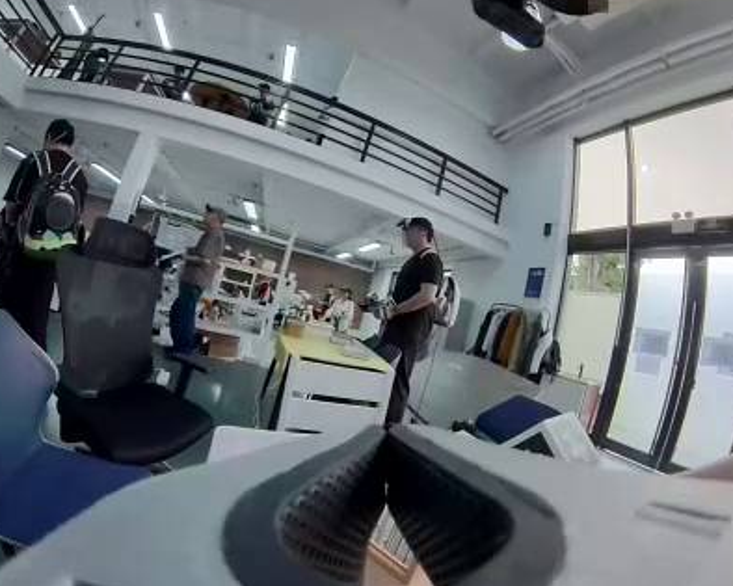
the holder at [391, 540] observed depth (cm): 30.7
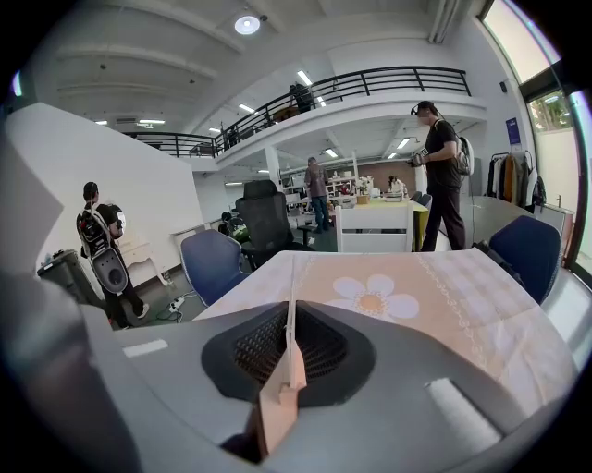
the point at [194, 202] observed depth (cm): 255.8
